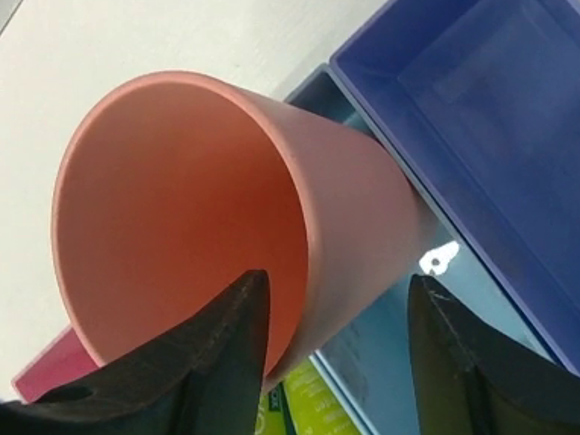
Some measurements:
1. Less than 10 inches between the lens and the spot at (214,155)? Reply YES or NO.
YES
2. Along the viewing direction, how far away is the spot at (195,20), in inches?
That's 12.8 inches.
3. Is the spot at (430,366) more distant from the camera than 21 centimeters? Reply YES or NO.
NO
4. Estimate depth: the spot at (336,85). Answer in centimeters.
Its depth is about 22.8 centimeters.
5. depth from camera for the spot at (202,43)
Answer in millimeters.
Its depth is about 324 millimeters.
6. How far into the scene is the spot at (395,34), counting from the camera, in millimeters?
Roughly 230 millimeters.
